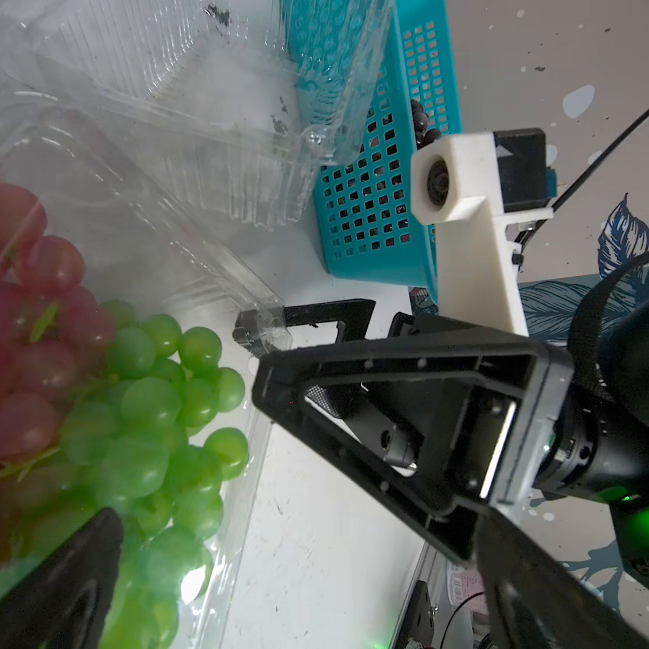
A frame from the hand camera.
Operator: How far left/right must the TCP travel to sit in line with the container at [251, 98]?
Robot: The left-right offset of the container at [251, 98] with respect to the end effector is 3.4 cm to the left.
Operator: How much approach distance remains between the fingertips and the basket at [378, 246]?
Robot: The forward distance from the fingertips along the tool axis to the basket at [378, 246] is 23.7 cm.
Operator: Please tell me how far I should go up or down in the gripper's frame to center on the container at [251, 98].
Robot: On the wrist cam picture, the container at [251, 98] is away from where the fingers aim, vertically, by 10.2 cm up.
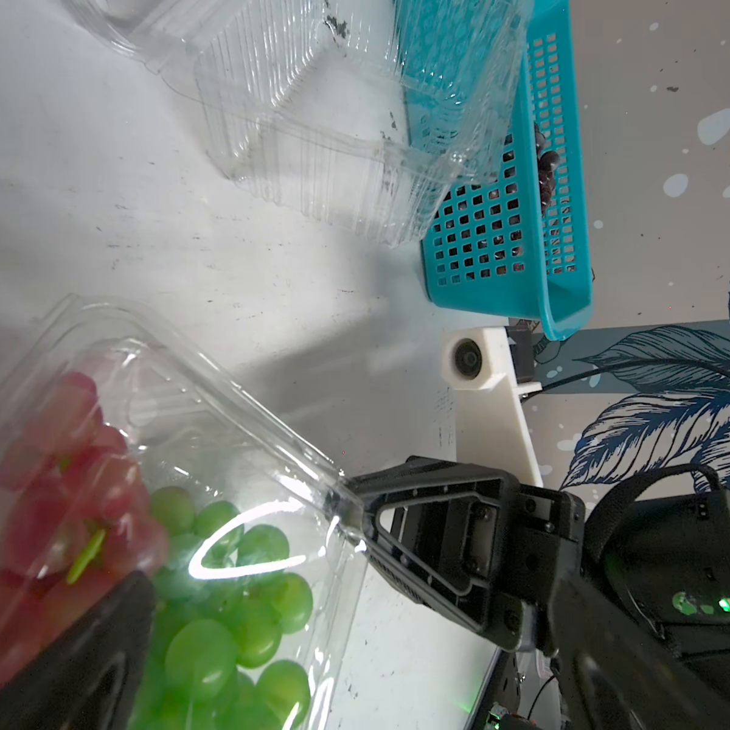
Operator: How far left/right must the TCP travel to sit in line with the container at [356, 97]?
Robot: The left-right offset of the container at [356, 97] with respect to the end effector is 0.6 cm to the right.
Operator: How much approach distance remains between the fingertips and the container at [356, 97]?
Robot: The forward distance from the fingertips along the tool axis to the container at [356, 97] is 28.3 cm.
Operator: Please tell me how far I should go up or down in the gripper's frame to center on the basket at [506, 260].
Robot: On the wrist cam picture, the basket at [506, 260] is away from where the fingers aim, vertically, by 1.0 cm up.
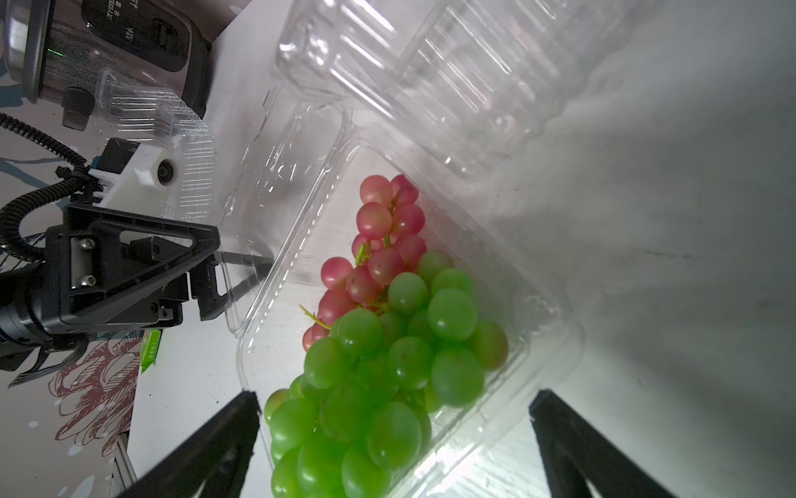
Operator: How far left/right must the TCP travel to sit in line with the lid at [465, 71]?
Robot: The left-right offset of the lid at [465, 71] with respect to the end effector is 4.1 cm to the right.
Operator: How much approach distance remains between the fingertips and the lid at [465, 71]?
Robot: The forward distance from the fingertips along the tool axis to the lid at [465, 71] is 13.4 cm.
Operator: Please tell me how far I should go up or down in the gripper's frame to center on the lid at [465, 71].
Robot: On the wrist cam picture, the lid at [465, 71] is away from where the fingers aim, vertically, by 10.1 cm up.
